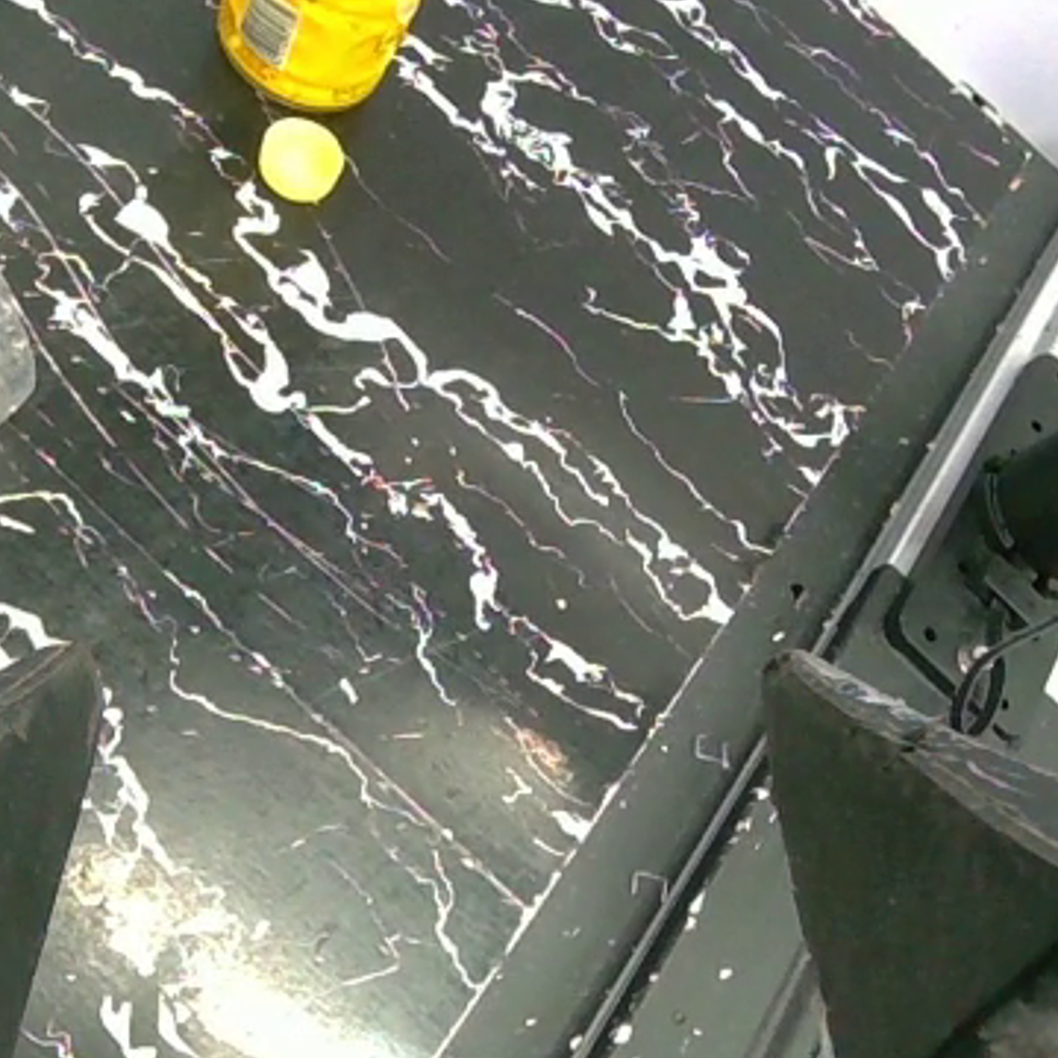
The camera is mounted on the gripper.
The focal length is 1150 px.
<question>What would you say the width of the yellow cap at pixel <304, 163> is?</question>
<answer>3.0 cm</answer>
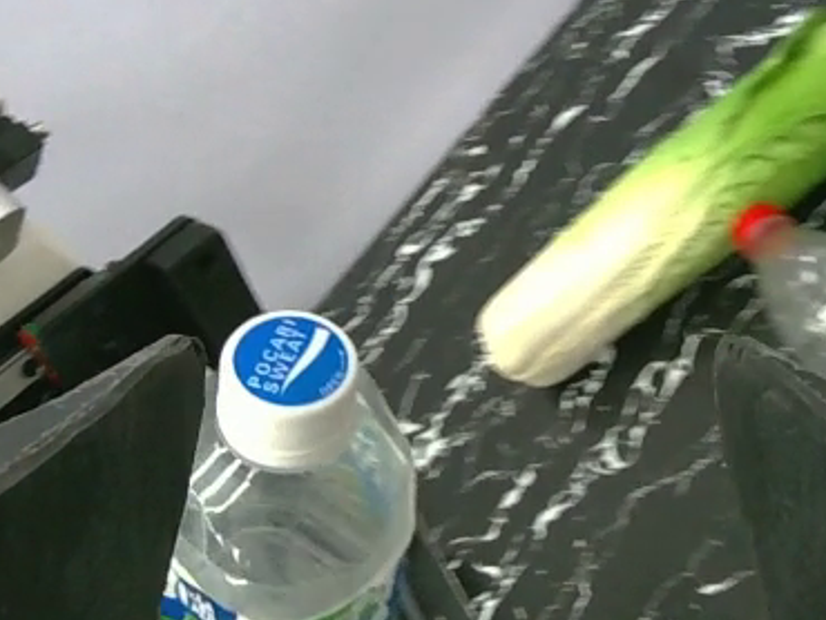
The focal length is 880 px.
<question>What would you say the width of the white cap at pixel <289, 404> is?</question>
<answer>2.8 cm</answer>
